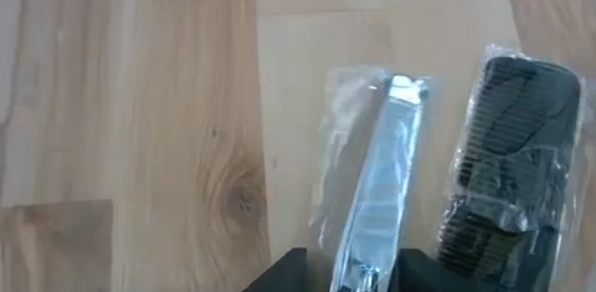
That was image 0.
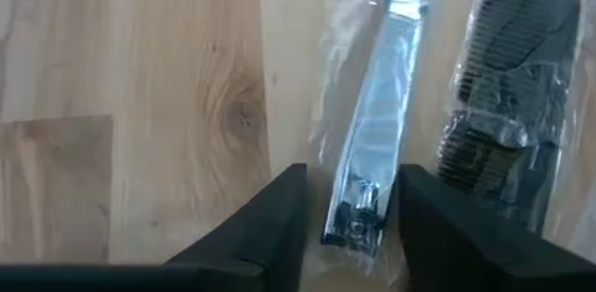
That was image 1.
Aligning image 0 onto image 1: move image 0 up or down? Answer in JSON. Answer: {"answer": "up"}
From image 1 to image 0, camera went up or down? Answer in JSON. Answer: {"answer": "up"}
